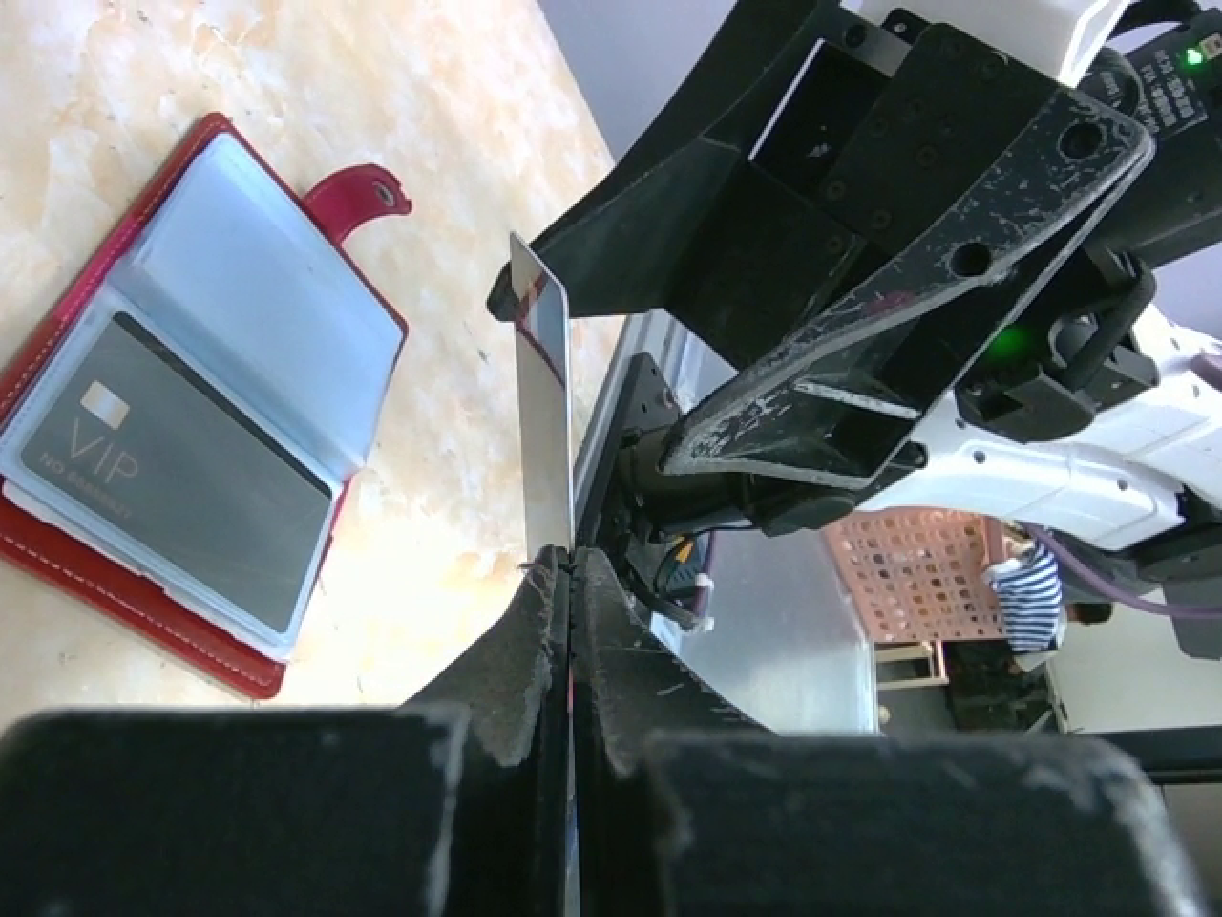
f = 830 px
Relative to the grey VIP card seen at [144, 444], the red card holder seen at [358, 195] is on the right in the image.
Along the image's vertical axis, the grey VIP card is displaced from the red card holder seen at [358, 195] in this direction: down.
